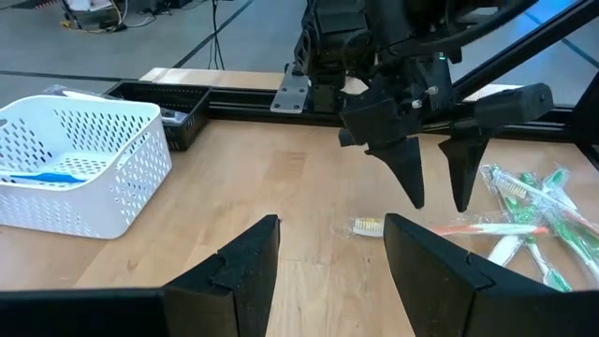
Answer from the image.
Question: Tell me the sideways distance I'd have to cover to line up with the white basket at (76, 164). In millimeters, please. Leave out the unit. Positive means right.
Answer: -311

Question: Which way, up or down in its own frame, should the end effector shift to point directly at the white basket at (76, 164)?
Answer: down

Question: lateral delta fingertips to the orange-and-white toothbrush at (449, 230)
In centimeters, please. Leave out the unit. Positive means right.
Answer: 14.3

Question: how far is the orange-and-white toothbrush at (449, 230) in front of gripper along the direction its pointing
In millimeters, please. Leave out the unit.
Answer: 179

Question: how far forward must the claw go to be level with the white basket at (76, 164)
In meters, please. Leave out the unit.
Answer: 0.280

